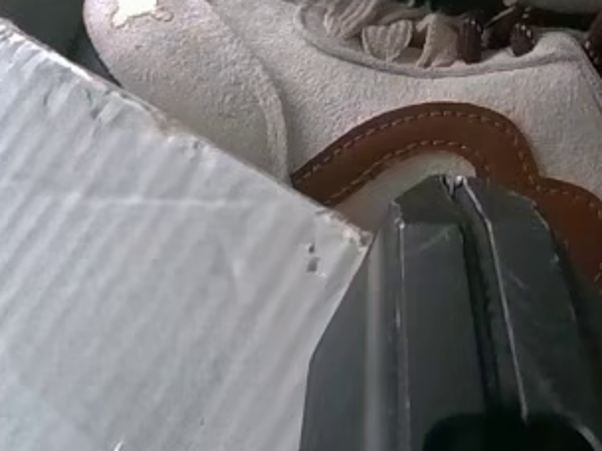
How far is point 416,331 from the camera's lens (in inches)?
2.60

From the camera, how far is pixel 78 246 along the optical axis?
4.13 inches

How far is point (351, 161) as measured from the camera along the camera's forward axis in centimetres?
13.2

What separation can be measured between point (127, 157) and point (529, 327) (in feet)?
0.199

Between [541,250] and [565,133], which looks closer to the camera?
[541,250]

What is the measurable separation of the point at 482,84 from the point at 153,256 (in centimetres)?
6.2

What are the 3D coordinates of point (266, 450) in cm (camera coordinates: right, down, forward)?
(-0.4, 2.6, 9.4)

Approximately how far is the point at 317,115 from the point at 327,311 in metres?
0.050

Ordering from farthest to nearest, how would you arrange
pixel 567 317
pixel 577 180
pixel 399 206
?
pixel 577 180
pixel 399 206
pixel 567 317

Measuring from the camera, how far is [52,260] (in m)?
0.105

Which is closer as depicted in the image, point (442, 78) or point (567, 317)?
point (567, 317)

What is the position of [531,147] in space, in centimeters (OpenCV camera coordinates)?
(3.8, -1.3, 12.5)

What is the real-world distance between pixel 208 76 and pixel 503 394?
3.66 inches

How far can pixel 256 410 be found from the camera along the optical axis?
9.5 centimetres

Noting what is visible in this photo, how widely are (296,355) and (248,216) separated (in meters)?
0.018

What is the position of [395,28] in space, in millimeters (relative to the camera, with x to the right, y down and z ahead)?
(18, -38, 147)

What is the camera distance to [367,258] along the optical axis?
0.092 meters

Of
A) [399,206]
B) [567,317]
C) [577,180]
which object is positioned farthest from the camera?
[577,180]

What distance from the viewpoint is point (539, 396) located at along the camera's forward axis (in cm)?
6.0

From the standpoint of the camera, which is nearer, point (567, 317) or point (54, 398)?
point (567, 317)

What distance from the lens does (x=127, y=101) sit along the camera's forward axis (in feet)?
0.351

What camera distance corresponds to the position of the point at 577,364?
6.3cm
